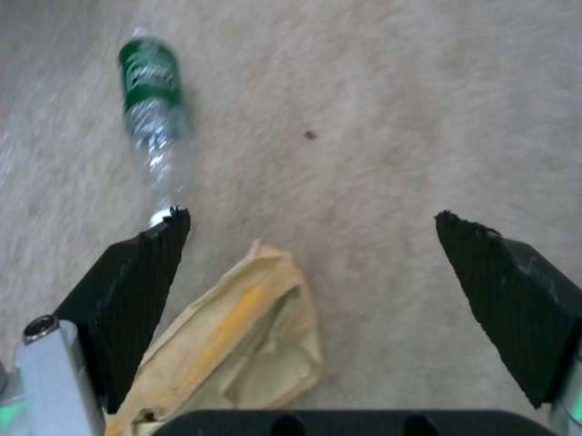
which farther the bottle at <152, 103> or the tan paper bag at <243, 339>: The bottle
the point at <257, 354> camera depth: 21.3 centimetres
distance camera to the point at <212, 291>: 23.1 centimetres
estimated 3D distance, the tan paper bag at <243, 339> to the bottle at <152, 103>: 17.9 centimetres
sensor-to-point at <79, 361> distance: 6.5 centimetres
the point at <244, 280> camera depth: 22.5 centimetres
